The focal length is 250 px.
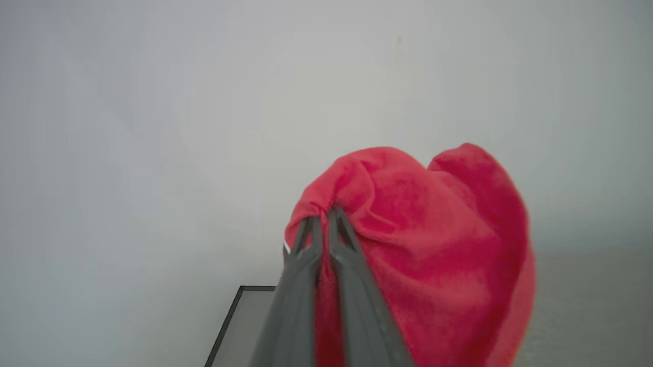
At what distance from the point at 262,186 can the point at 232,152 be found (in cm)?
10.6

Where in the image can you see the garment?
(433, 255)

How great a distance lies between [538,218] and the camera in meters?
0.476

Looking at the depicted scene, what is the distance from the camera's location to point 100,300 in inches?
18.65

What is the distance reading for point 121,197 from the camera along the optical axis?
51.7 centimetres

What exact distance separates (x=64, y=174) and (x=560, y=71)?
0.807 metres

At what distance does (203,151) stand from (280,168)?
17.7cm

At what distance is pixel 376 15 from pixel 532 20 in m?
0.202

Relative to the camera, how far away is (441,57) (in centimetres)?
36.4

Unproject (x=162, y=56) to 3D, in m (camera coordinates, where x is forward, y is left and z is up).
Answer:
(0.459, 0.304, 0.223)

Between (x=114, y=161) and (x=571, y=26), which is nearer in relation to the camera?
(x=571, y=26)

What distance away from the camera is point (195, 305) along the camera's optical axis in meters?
0.679

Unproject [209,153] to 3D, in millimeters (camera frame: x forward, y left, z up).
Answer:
(560, 258, 52)

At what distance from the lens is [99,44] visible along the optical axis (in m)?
0.446

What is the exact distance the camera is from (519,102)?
1.223 feet

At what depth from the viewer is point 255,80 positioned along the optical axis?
1.496 ft

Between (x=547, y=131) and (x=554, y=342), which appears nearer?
(x=554, y=342)

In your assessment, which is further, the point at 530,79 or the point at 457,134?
the point at 457,134
